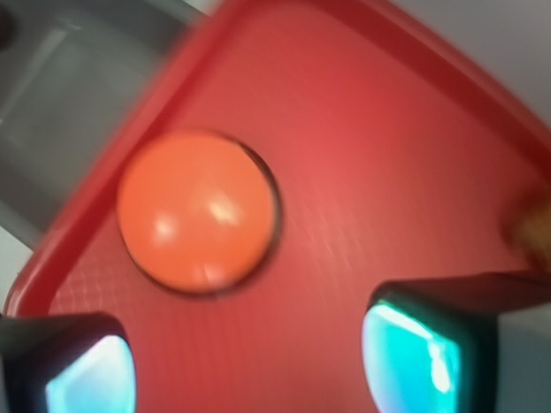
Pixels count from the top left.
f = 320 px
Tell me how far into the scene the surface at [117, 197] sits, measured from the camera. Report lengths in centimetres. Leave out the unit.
16.7

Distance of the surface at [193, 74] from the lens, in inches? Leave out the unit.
6.9

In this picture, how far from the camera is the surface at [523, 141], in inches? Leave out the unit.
7.5

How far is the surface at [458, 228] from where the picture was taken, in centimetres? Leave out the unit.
18.3

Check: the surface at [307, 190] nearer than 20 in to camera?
Yes.

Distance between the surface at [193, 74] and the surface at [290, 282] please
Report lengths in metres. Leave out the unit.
0.128

